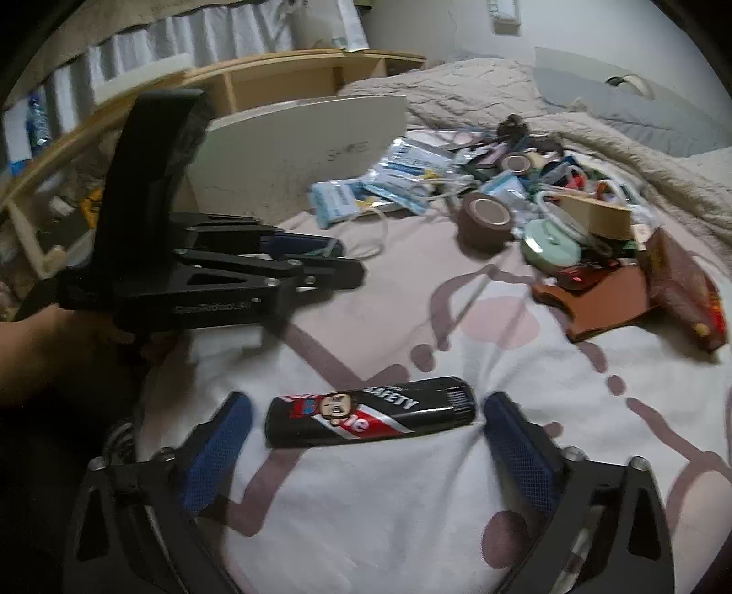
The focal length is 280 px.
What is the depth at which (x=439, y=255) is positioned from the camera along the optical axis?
188mm

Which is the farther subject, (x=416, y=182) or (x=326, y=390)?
(x=416, y=182)

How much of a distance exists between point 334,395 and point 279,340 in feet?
0.165

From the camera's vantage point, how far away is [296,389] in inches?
4.62

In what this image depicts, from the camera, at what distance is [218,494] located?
0.266ft

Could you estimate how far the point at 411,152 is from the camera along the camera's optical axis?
0.861 ft

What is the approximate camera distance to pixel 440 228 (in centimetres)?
22.0

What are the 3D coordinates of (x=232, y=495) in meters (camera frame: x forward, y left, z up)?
(0.081, 0.051, -0.068)

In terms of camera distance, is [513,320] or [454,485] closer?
[454,485]

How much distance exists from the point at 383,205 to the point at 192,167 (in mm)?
169

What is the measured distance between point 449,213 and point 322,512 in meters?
0.244

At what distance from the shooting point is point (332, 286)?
162 millimetres

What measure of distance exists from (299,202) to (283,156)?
5.6cm

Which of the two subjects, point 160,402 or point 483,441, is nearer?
point 483,441

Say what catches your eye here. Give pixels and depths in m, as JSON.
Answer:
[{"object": "black cartoon-printed lighter", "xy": [370, 412], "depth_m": 0.098}]

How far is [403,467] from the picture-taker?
87mm

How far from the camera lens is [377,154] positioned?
321 millimetres

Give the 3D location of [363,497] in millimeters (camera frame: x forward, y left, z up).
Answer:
(80, 2, -61)
